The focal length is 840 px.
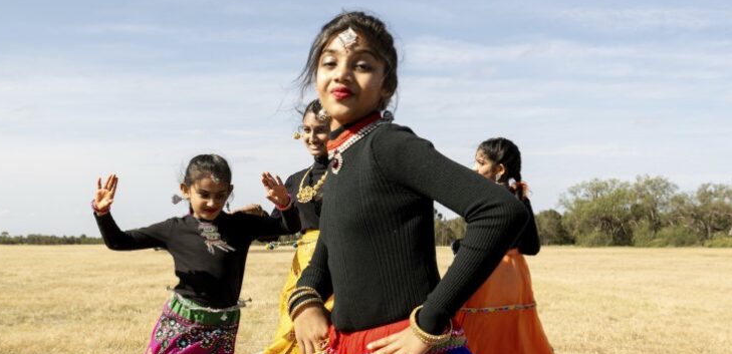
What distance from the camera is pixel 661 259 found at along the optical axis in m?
46.2

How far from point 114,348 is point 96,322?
2.89 metres

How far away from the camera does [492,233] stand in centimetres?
234

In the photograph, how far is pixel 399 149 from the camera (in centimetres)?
249

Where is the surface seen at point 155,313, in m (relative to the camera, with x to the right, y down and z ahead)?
(-3.74, 2.42, 14.84)

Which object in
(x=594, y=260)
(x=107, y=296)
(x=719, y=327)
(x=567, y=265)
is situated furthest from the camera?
(x=594, y=260)

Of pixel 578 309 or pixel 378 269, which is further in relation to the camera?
pixel 578 309

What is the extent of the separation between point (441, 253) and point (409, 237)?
54.5 m

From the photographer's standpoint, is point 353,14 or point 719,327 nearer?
point 353,14

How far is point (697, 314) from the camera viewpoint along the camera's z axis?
51.0 feet

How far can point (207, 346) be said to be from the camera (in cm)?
579

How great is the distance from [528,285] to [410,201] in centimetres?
373

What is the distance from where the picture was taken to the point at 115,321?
533 inches

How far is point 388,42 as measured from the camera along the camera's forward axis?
9.28 feet

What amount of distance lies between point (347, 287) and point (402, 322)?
0.23m

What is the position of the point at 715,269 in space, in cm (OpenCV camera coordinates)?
(1435, 379, 3425)

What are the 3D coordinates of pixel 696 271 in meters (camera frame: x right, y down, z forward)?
(12.96, 3.70, 32.73)

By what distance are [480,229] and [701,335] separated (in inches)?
448

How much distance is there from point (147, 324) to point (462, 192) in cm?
1159

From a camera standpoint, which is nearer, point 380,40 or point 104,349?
point 380,40

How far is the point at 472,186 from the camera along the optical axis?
93.9 inches

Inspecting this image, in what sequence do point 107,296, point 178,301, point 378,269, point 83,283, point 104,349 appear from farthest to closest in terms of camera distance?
point 83,283, point 107,296, point 104,349, point 178,301, point 378,269

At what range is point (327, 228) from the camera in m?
2.80
